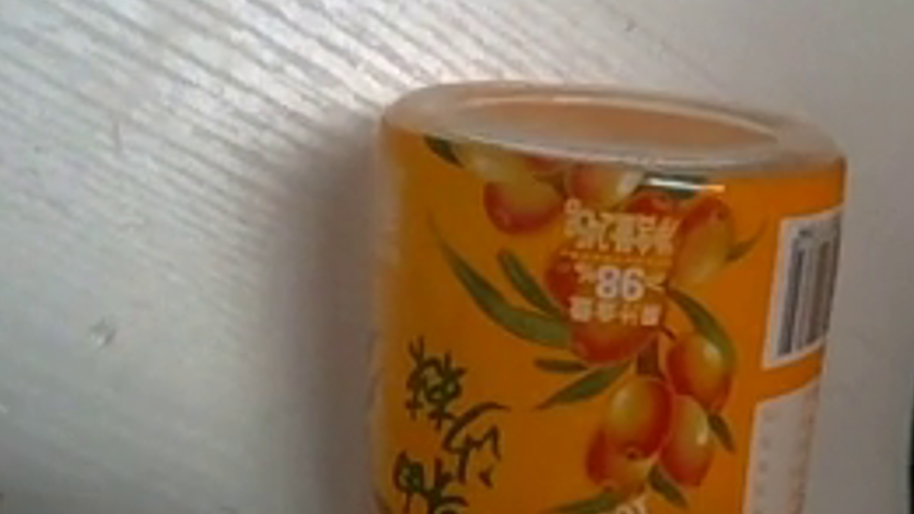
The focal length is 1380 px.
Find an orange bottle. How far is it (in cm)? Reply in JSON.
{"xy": [607, 267], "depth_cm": 15.9}
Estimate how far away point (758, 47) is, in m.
0.240
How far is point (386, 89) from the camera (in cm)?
21.7
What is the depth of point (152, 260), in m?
0.206
